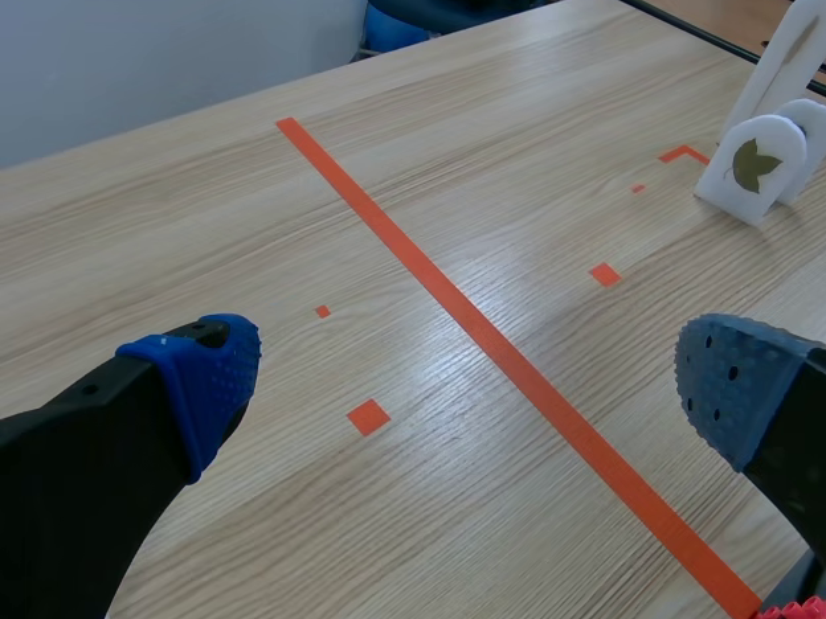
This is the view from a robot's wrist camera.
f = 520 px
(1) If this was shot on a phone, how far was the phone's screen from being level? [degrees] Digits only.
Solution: 37
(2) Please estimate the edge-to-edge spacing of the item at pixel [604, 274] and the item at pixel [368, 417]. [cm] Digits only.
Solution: 20
